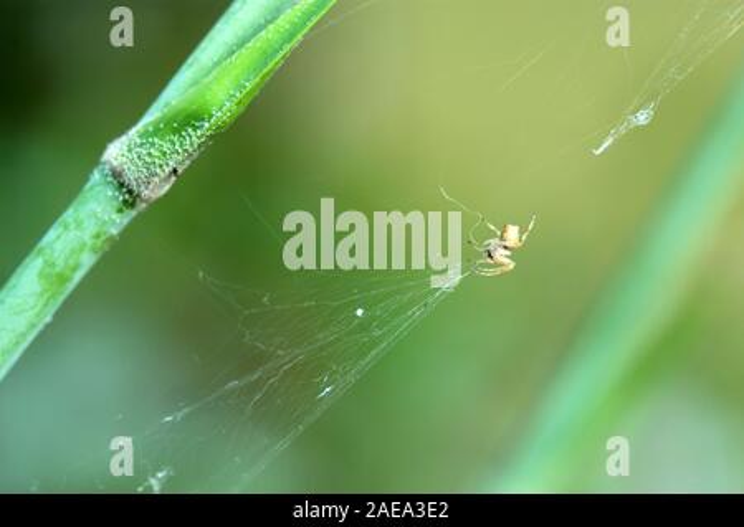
1. Taking depth into account, what's the distance between the orb weaver spider near (495,245) and the spider web near (281,374)?
About 2.3 centimetres.
2. what is distance of the spider web near (281,374) to the camera
About 11.6 centimetres.
